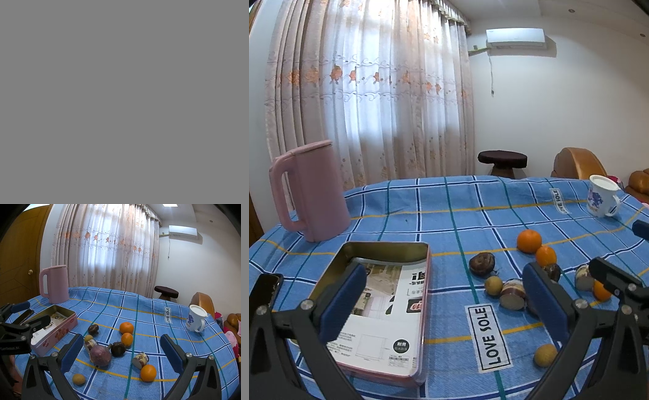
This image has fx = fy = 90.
How far away does the spot at pixel (77, 249) sit from the point where this was shot?
(A) 137.8 centimeters (B) 86.5 centimeters
B

Say the depth of the large purple fruit at (100, 355).
(A) 24.7 centimeters (B) 16.6 centimeters
B

Let me know the depth of the blue checked tablecloth at (150, 324).
(A) 22.2 centimeters (B) 35.5 centimeters
B

Work out how far the open pink tin at (63, 327) is from the camera's viewpoint.
(A) 46.2 centimeters (B) 12.4 centimeters (C) 23.9 centimeters
C

Quick one: depth of the spot at pixel (79, 277)?
(A) 380.2 centimeters (B) 57.7 centimeters (C) 108.2 centimeters (D) 202.8 centimeters
C

What depth does the camera see the spot at pixel (115, 274) at?
(A) 146.1 centimeters (B) 223.8 centimeters
A

